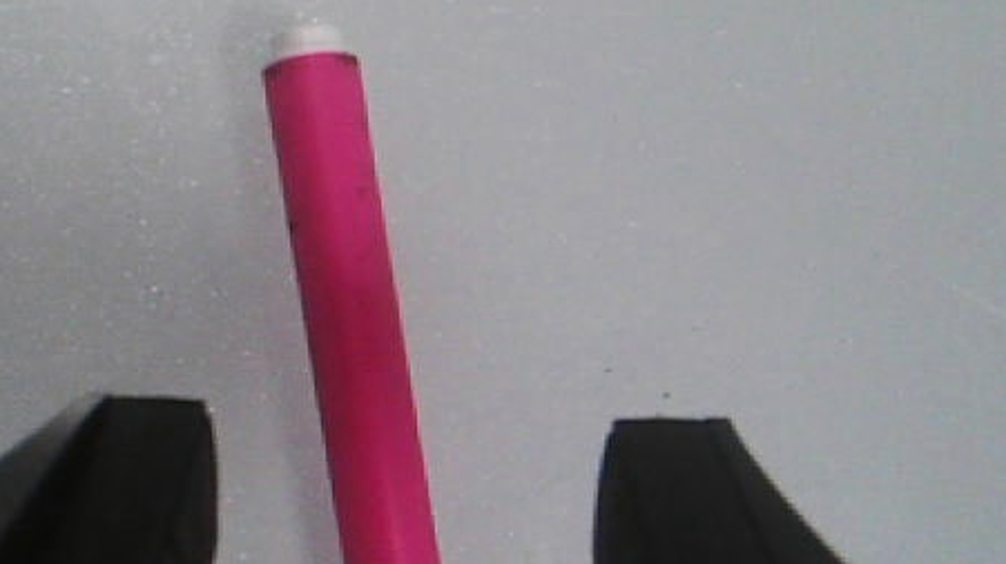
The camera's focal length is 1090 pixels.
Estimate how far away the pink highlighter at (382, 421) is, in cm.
17.6
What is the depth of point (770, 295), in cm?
19.6
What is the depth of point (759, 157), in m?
0.198
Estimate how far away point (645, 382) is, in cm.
19.2
